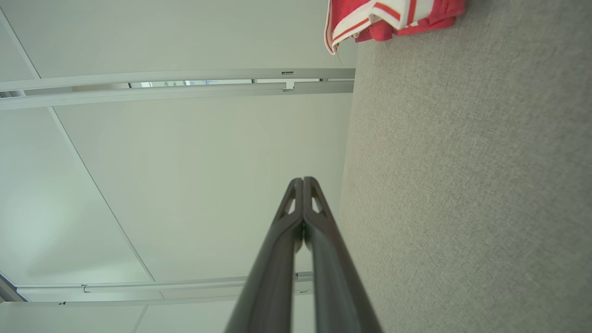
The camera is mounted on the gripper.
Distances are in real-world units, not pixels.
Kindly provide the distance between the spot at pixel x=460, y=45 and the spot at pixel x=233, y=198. 912 millimetres
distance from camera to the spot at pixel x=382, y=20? 199 millimetres
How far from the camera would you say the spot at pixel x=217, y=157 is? 853 millimetres
